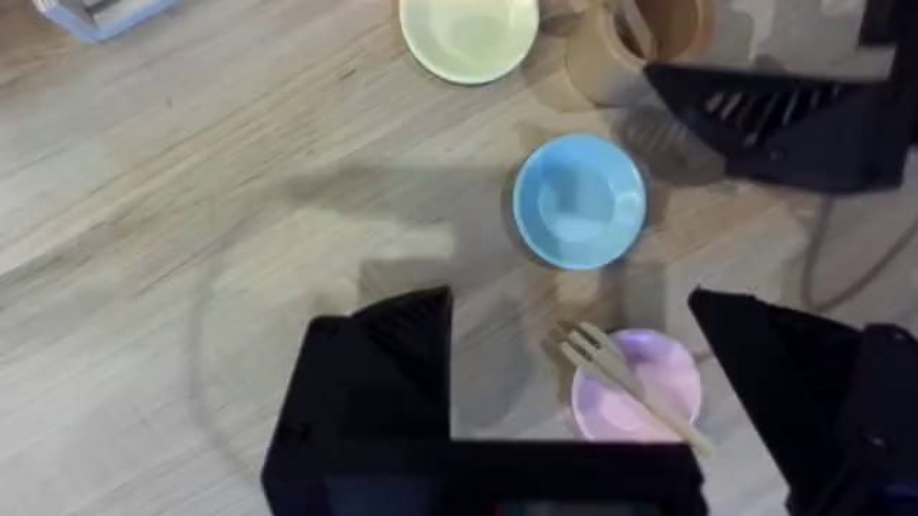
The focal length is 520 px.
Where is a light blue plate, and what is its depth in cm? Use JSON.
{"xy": [578, 188], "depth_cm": 31.5}
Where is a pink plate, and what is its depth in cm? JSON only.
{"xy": [617, 420], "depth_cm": 31.9}
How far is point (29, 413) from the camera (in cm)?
30.0
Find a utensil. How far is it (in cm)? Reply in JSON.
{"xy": [591, 350], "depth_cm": 30.5}
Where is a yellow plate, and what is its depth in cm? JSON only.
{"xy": [469, 36], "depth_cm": 30.8}
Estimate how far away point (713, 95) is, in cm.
22.4
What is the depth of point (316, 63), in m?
0.306
